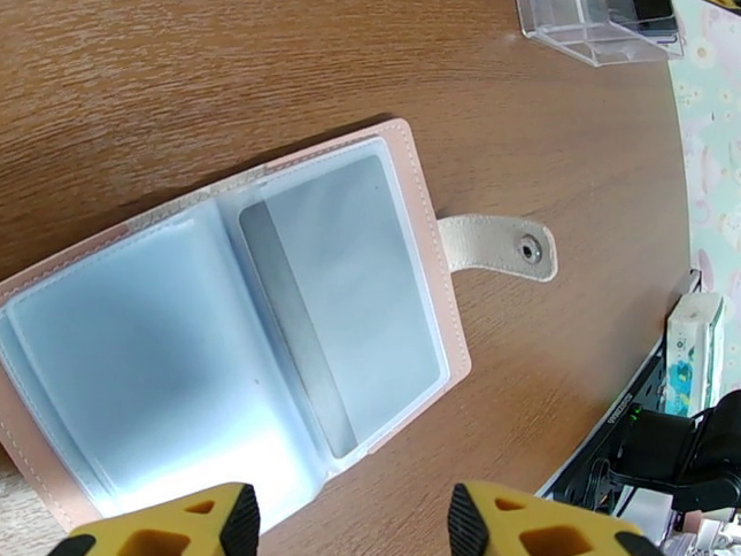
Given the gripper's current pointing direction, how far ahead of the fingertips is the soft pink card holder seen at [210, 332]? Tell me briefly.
Approximately 1.7 inches.
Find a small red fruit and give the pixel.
No small red fruit in view, so I can't say.
